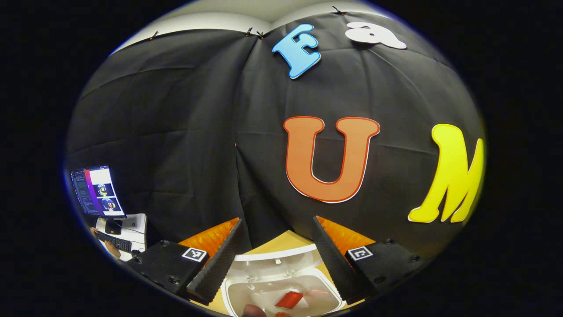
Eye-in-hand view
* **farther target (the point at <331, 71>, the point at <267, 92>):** the point at <267, 92>
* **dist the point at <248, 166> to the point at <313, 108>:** 0.384 meters
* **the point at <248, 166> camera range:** 0.610 meters
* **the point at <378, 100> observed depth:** 0.264 meters
